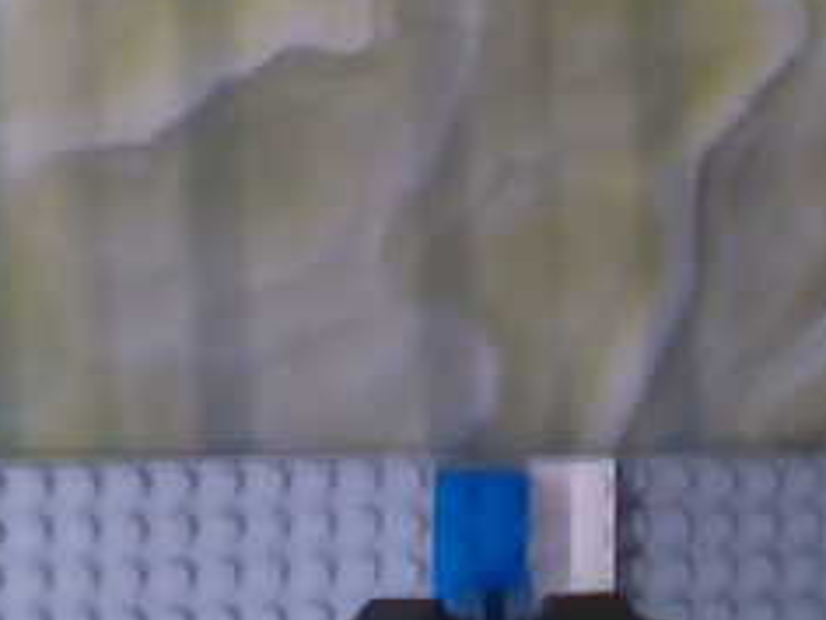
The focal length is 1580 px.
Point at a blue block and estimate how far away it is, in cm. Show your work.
Position in the image: (481, 492)
Edge pixels: (435, 537), (526, 537)
Size in pixels = 526 - 435 = 91 px
Physical size ≈ 1.6 cm
Depth = focal length · physical size / size in pixels = 1580 · 1.6 / 91 = 27.8 cm
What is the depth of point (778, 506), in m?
0.28
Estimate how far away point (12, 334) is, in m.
0.27
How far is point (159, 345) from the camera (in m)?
0.28
